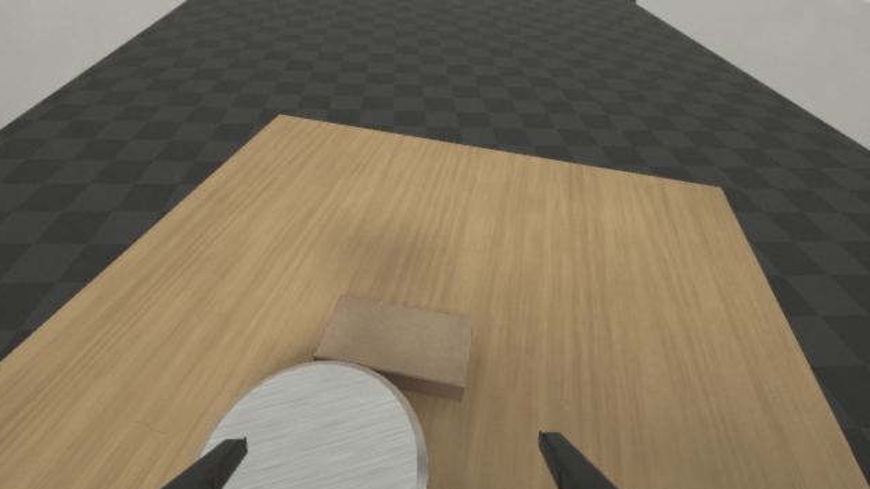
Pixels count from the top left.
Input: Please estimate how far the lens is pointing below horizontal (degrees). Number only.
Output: 44
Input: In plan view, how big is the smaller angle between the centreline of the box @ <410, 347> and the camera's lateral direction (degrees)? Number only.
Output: 10
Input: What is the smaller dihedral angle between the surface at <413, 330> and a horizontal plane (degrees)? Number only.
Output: 0
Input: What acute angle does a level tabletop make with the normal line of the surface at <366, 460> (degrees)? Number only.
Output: 90
